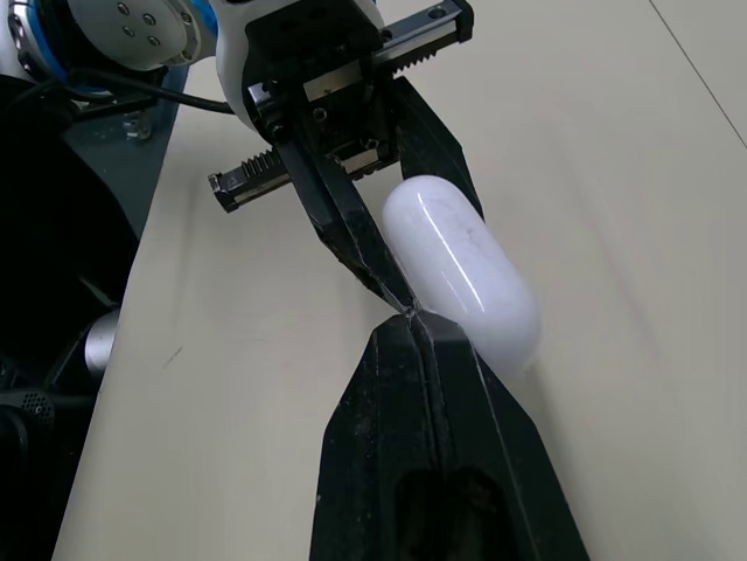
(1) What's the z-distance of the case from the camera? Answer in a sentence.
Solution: The depth of the case is 101 mm.
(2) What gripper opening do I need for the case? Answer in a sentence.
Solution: From the image, the width of the case is estimated at 23 mm.
